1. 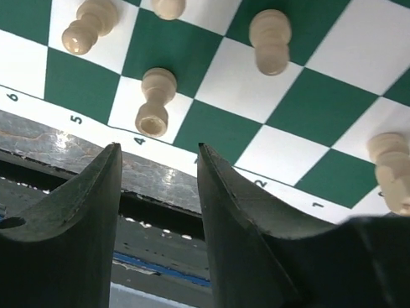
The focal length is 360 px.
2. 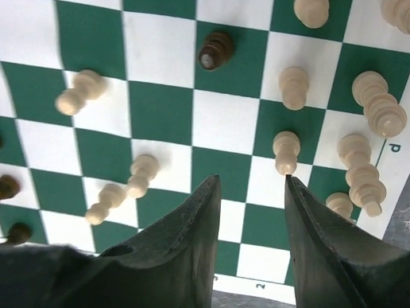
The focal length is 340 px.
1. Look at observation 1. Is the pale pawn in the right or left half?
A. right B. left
B. left
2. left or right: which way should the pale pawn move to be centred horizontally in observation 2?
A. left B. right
B. right
